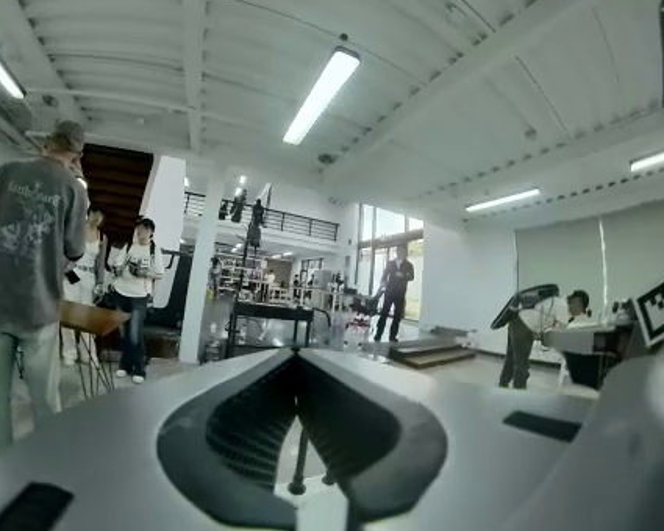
**The spot at pixel (411, 80) and the spot at pixel (442, 144): which is further from the camera?**
The spot at pixel (442, 144).

**how far is the spot at pixel (110, 181) from the spot at pixel (147, 99) in real life**
2.37 m.

**Could you work out the distance between the spot at pixel (458, 185) and the spot at pixel (333, 192)?**
2.09 m.

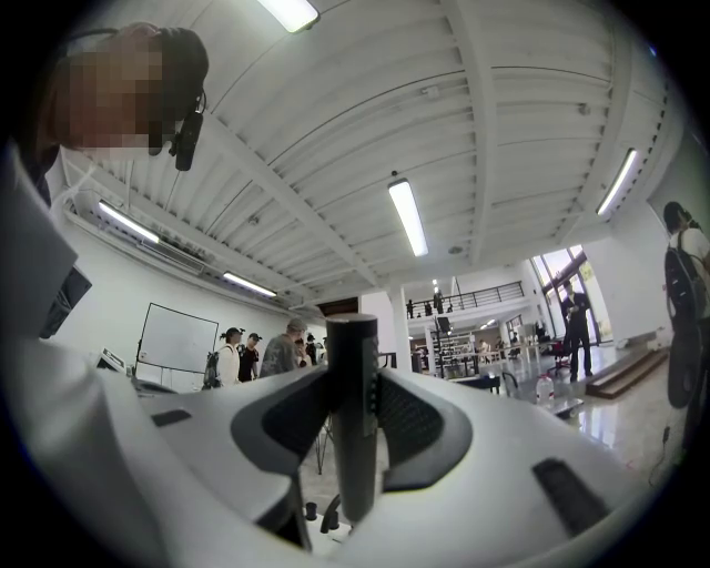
**The spot at pixel (409, 236) and the spot at pixel (343, 286): which is further from the camera?**
The spot at pixel (343, 286).

**how far is the spot at pixel (372, 219) from the spot at pixel (343, 286) in real life**
2.14 m.

**Could you work out the distance between the spot at pixel (241, 271) and the spot at pixel (276, 369)?**
2.81 m.

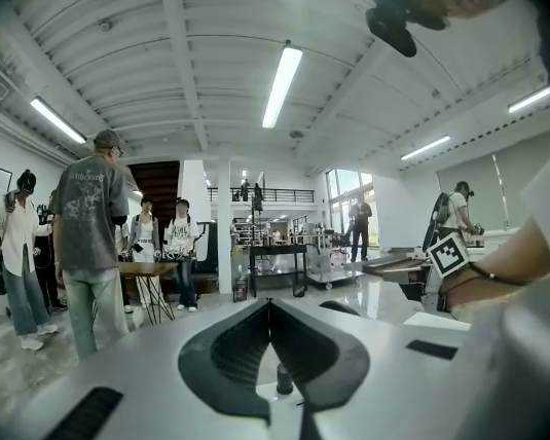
**The spot at pixel (272, 132) and the spot at pixel (356, 147): which is further from the camera?**
The spot at pixel (356, 147).

**how far is the spot at pixel (272, 132) from the spot at pixel (282, 268) in real life**
2.68 m.

**Could you work out the distance between the spot at pixel (324, 136) and the spot at pixel (382, 132)?**
1.23 m.

